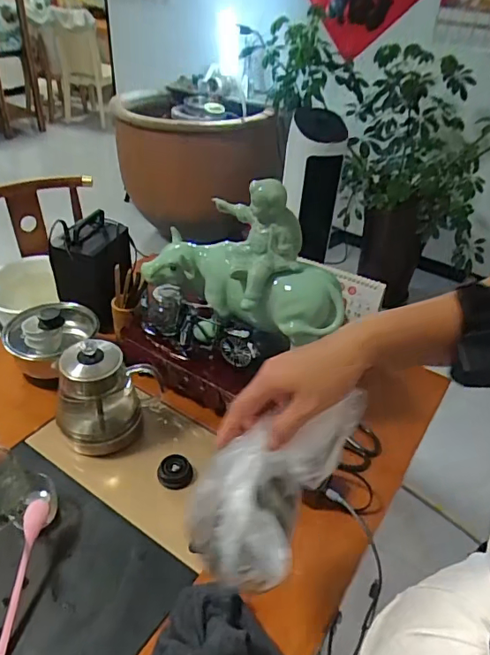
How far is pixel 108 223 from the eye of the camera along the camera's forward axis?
3.235ft

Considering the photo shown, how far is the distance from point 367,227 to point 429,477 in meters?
1.285

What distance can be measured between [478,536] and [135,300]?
1.294 m

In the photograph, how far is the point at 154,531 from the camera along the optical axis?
69.9 cm

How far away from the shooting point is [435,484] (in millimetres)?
1657

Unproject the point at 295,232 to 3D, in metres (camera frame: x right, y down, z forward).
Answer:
(0.076, -0.144, 0.752)

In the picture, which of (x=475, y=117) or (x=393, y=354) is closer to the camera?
(x=393, y=354)

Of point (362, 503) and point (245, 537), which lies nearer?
point (245, 537)

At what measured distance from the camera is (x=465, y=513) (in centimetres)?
159.5

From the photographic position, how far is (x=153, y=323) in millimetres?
903

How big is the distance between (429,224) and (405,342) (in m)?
2.119

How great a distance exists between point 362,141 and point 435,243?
0.725 meters

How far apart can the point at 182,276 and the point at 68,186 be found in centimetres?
91.3

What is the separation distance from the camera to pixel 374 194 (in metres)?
2.648

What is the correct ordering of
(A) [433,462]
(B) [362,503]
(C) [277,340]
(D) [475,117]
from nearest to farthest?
(B) [362,503], (C) [277,340], (A) [433,462], (D) [475,117]

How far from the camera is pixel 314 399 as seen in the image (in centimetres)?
41.9

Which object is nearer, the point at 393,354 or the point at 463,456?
the point at 393,354

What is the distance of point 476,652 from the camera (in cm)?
28.9

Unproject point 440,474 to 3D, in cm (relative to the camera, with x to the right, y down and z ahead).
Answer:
(65.9, 49.5, 166.9)

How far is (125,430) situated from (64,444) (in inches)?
3.95

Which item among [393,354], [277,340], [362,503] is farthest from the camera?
[277,340]

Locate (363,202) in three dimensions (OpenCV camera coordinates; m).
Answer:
(0.629, -0.662, 2.631)

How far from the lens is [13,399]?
95.7 cm
